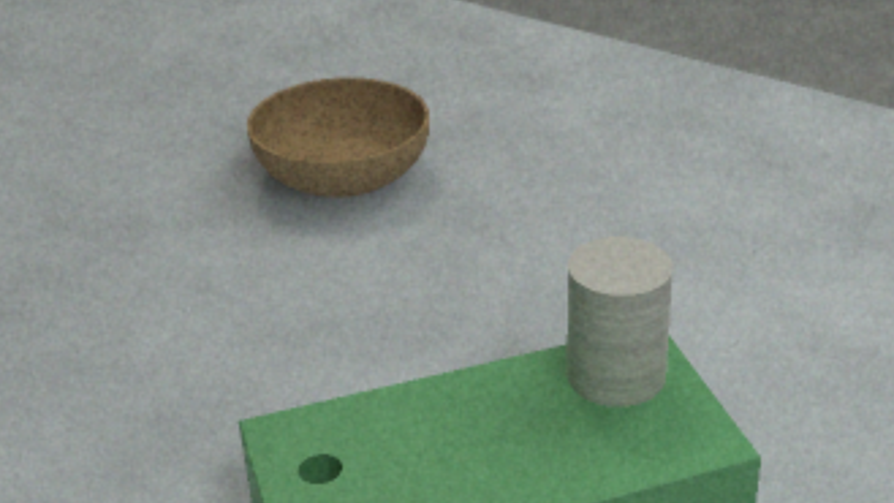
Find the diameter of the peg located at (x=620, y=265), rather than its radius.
About 3.2 cm.
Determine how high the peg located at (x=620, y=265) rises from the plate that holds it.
About 4.3 cm.
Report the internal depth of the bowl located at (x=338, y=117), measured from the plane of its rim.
About 2.5 cm.
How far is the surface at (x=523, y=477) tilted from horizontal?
About 0°.
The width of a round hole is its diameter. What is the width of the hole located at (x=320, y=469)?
About 1.3 cm.
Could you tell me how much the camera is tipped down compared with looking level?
About 33°.
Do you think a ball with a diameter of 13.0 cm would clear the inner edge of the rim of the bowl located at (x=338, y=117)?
No.
